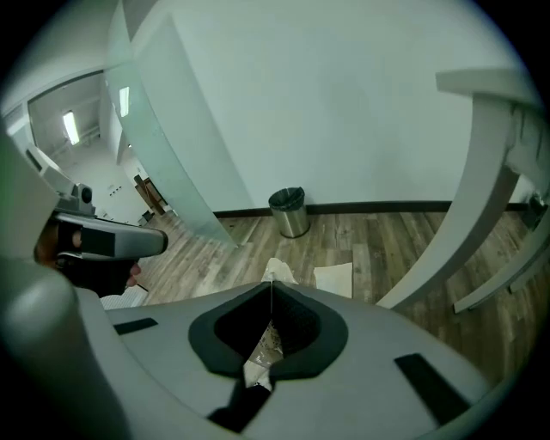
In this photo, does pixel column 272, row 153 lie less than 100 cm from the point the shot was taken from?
yes
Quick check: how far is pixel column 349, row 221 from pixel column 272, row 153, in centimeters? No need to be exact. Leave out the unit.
72
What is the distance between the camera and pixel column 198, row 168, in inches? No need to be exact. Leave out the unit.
44
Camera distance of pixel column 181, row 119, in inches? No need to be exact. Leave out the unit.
33
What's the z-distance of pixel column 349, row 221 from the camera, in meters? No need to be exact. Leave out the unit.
0.86
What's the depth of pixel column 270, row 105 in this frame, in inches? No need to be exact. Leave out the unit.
24
